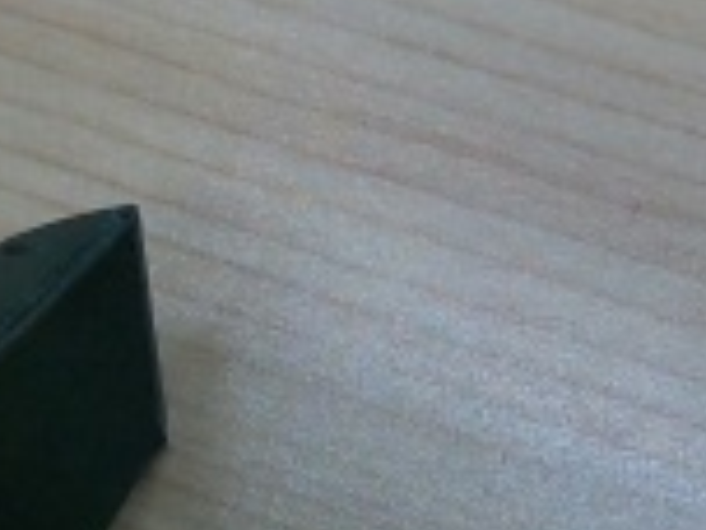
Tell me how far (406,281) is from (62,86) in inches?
1.89

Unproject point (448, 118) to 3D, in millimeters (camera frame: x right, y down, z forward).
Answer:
(11, -17, 114)

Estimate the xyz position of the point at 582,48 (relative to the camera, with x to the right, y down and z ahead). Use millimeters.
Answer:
(27, -25, 115)

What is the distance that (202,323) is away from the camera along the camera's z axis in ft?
0.361

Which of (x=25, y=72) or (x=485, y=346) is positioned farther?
(x=25, y=72)

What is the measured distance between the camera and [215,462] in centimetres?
10.4

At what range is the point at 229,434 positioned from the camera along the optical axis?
0.345ft

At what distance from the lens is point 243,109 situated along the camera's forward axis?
0.391 ft

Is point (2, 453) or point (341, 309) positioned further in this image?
point (341, 309)

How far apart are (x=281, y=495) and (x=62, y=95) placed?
0.054 meters

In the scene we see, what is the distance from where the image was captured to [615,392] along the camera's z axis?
9.9cm

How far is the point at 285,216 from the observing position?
113 millimetres

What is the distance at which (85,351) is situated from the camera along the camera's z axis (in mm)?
78

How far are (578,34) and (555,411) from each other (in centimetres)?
4.5

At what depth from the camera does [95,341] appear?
7.9cm

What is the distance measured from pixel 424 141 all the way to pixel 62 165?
0.041 metres

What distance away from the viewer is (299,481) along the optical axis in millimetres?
102

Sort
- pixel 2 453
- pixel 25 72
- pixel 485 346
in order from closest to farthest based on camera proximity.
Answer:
pixel 2 453, pixel 485 346, pixel 25 72

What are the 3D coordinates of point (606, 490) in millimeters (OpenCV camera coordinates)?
(24, 22, 96)

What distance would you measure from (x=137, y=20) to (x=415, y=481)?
0.213ft

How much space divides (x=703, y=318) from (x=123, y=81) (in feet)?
0.235

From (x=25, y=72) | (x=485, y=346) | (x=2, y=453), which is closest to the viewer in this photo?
(x=2, y=453)

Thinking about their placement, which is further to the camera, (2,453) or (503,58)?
(503,58)
